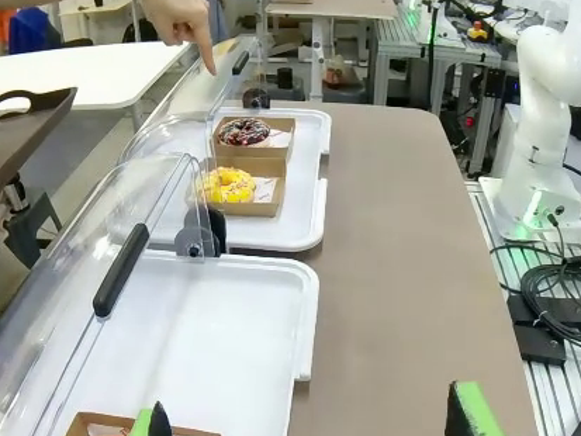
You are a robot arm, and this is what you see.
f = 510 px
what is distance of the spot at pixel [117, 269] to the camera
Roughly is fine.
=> 14 inches or so.
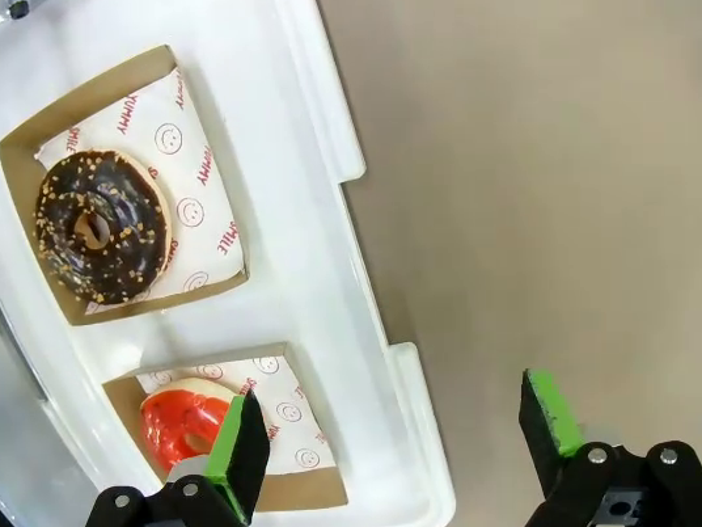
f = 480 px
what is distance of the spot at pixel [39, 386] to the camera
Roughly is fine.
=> 13 inches or so.
